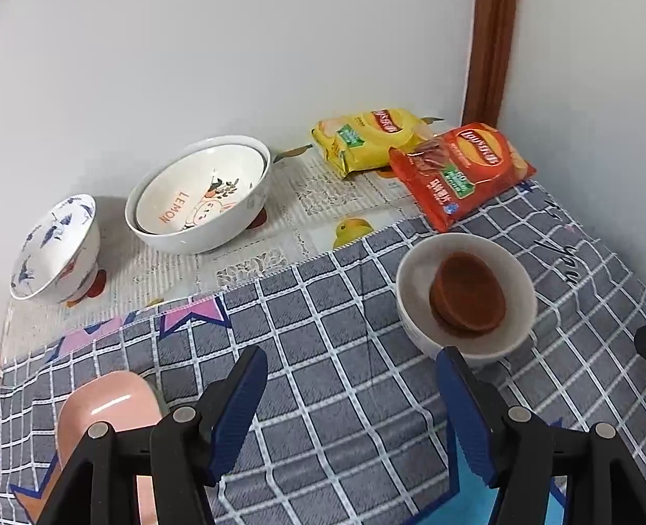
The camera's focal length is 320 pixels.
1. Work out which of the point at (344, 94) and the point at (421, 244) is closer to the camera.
The point at (421, 244) is closer.
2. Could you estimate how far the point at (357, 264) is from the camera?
Roughly 0.326 metres.
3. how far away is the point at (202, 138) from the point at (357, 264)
About 0.303 metres.
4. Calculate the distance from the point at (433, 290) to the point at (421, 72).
Looks like 0.440 metres.
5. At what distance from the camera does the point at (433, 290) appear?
0.246 metres or so.
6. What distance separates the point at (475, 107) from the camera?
The camera is 0.535 metres from the point at (475, 107).
